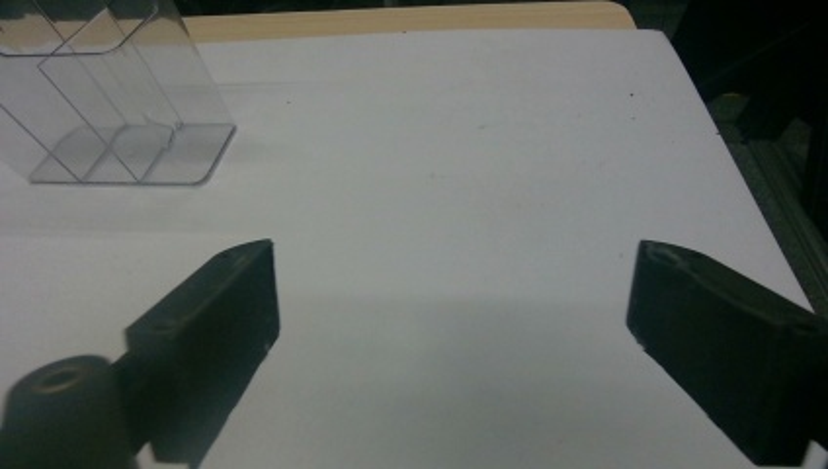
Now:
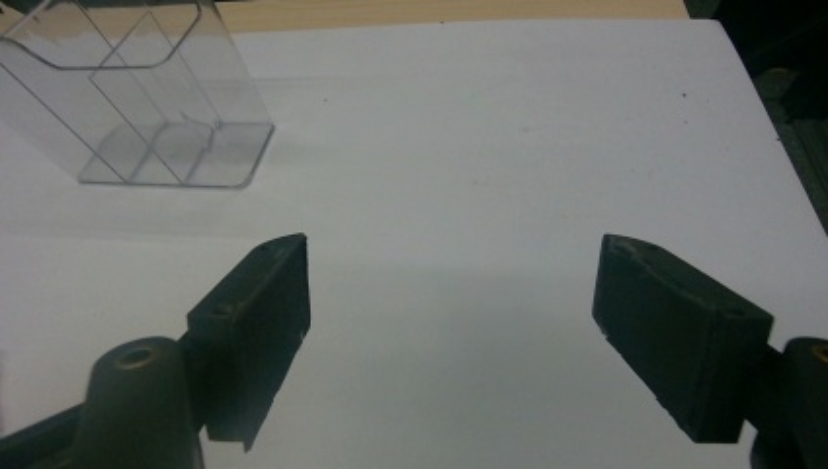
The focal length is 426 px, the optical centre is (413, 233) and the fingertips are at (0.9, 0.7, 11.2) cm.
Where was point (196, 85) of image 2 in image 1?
[159, 90]
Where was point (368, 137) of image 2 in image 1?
[328, 135]
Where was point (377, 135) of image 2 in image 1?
[338, 134]
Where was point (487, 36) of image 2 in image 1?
[447, 43]
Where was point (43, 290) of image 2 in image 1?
out of view
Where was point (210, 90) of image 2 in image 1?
[173, 95]
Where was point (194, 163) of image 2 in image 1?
[152, 161]
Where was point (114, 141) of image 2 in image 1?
[71, 142]
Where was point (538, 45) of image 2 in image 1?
[495, 52]
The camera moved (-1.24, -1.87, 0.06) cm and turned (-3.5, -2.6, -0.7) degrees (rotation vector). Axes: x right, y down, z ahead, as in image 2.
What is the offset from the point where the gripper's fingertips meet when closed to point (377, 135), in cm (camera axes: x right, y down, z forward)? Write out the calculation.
Same point in image 1: (338, 134)
Lens distortion: small
Corrected for the turn = (338, 134) rotated by (3.5, 2.6, 0.7) degrees = (358, 106)
Parallax in y = 106 − 135 = -29 px
Pixels from centre = 106 − 233 = -127 px
Depth = (focal length × move down − pixels from centre × move ahead) ÷ parallax = (426 × (-1.87) − (-127) × 0.06) ÷ (-29) = (-796.62 − (-7.62)) ÷ (-29) = -789 ÷ (-29) = 27.2 cm
Right of the camera = (x − centre x) × depth ÷ focal length = (377 − 413) × 27.2 ÷ 426 = -2.3 cm
Down from the camera = (y − centre y) × depth ÷ focal length = (135 − 233) × 27.2 ÷ 426 = -6.3 cm
Offset = (right, down, depth) − fingertips = (-2.3, -6.3, 27.2) − (0.9, 0.7, 11.2) = (-3.2, -7.0, 16.0) cm
Between the fingers? no
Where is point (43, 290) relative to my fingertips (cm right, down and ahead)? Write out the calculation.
Same point in image 1: out of view, so can't triangulate
Depth ≈ 23.5 cm
Right of the camera ≈ -20.6 cm
Down from the camera ≈ 3.1 cm
Offset = (right, down, depth) − fingertips = (-20.6, 3.1, 23.5) − (0.9, 0.7, 11.2) = (-21.5, 2.4, 12.3) cm
Between the fingers? no
